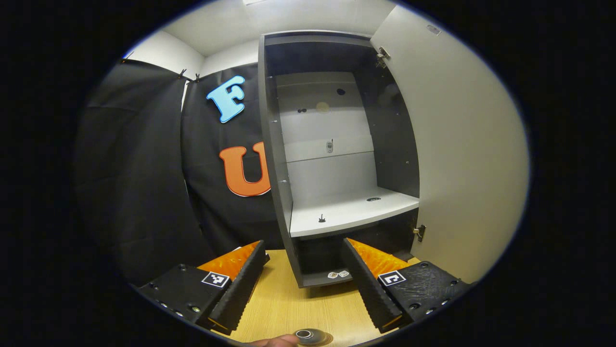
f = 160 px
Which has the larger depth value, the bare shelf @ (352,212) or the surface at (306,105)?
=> surface at (306,105)
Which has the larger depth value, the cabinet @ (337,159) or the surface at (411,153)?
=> cabinet @ (337,159)
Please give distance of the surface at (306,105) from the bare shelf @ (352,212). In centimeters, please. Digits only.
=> 45.8
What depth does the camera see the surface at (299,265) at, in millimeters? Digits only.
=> 315
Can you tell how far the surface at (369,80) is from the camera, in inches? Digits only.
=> 17.0
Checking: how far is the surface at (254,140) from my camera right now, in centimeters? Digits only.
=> 73.5
